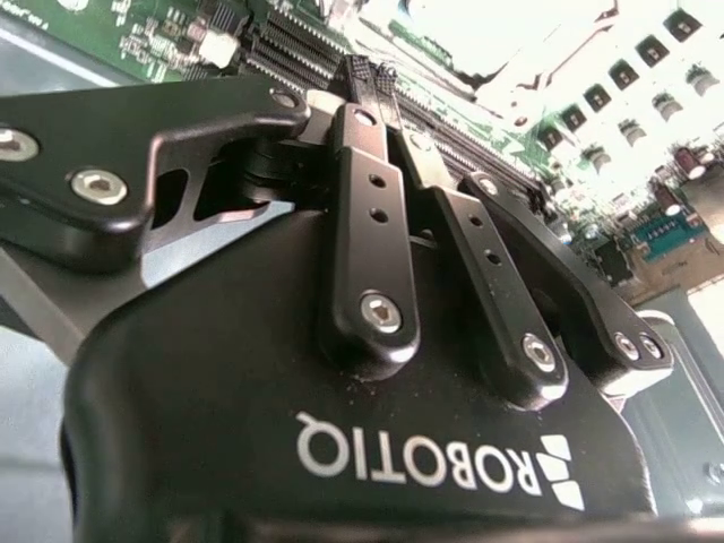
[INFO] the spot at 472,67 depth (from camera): 146 millimeters
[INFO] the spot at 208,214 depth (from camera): 110 millimeters
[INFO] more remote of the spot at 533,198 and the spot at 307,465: the spot at 533,198
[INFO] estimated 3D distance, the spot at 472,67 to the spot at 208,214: 98 millimeters
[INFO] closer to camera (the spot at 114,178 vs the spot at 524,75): the spot at 114,178
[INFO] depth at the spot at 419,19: 132 millimeters
